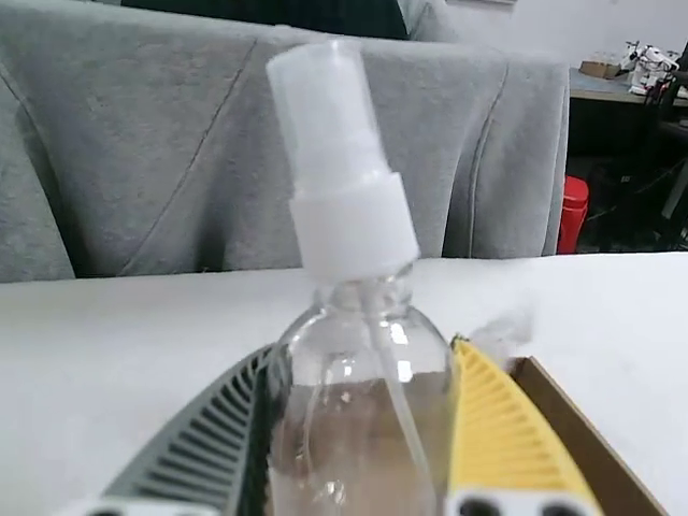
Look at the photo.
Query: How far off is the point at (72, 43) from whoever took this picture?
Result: 11.7 inches
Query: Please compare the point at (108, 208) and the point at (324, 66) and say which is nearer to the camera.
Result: the point at (324, 66)
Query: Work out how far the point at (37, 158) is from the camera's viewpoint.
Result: 12.9 inches
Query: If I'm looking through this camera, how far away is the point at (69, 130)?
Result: 12.7 inches
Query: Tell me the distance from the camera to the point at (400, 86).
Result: 13.5 inches
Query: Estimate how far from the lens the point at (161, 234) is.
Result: 14.5 inches
